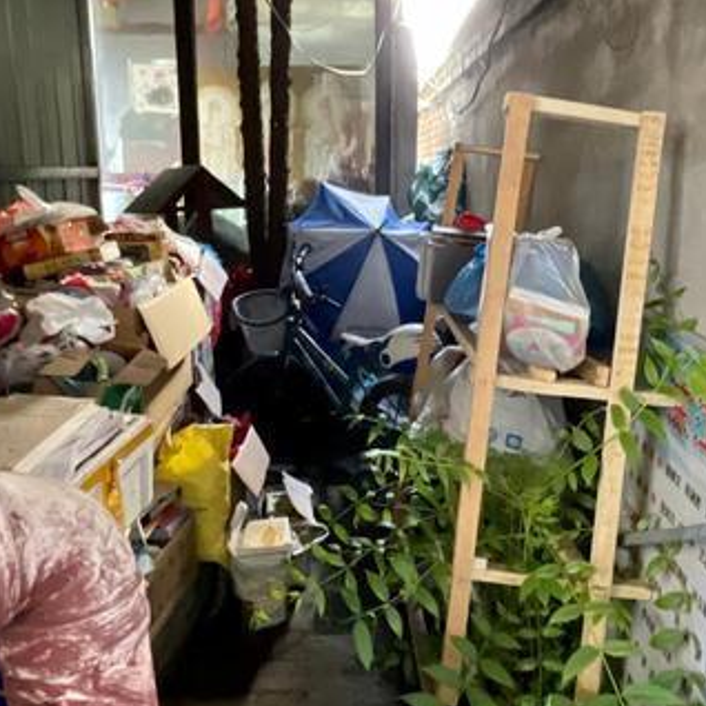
In camera coordinates, the cardboard box at (54,449) has a depth of 1.35m.
The yellow packaging at (203,480) appears at a camera distance of 2.10m.
Of the spot at pixel (229,549) and the spot at pixel (63,585), the more remote from the camera is the spot at pixel (229,549).
As the crow flies, the yellow packaging at (203,480) to the cardboard box at (54,449) is 0.77m.
